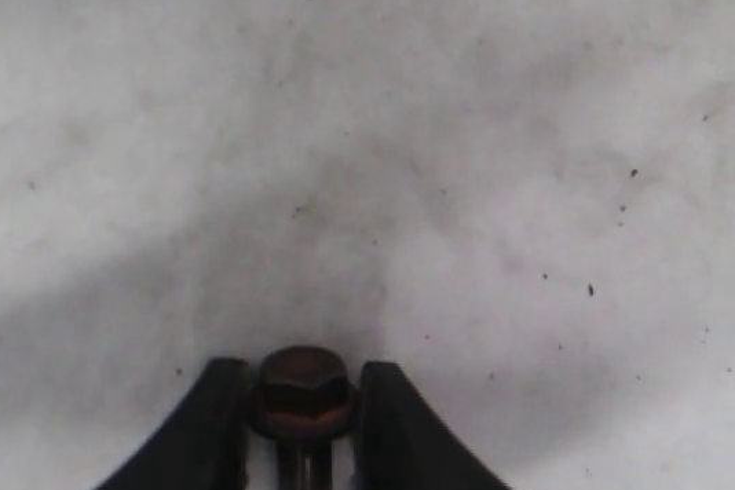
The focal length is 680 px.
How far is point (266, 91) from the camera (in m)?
0.111
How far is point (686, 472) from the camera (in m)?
0.141
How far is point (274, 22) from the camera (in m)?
0.109
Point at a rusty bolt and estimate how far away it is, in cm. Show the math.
Pixel: (304, 394)
Opposite edges: (253, 394), (354, 394)
Size in pixels = 354 - 253 = 101 px
Physical size ≈ 1.7 cm
Distance = focal length × physical size / size in pixels = 680 × 1.7 / 101 = 11.4 cm
